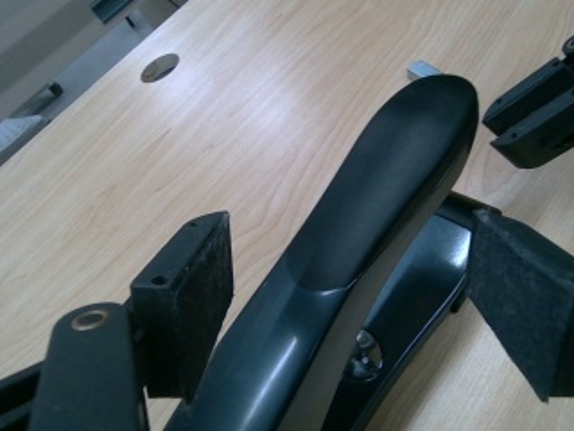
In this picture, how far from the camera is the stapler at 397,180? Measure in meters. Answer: Its depth is about 0.124m.
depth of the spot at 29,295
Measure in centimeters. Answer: I'd estimate 31.6cm.
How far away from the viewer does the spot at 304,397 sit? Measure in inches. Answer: I'd estimate 4.5in.
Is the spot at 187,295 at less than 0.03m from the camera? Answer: nope
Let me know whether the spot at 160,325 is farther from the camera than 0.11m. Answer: nope
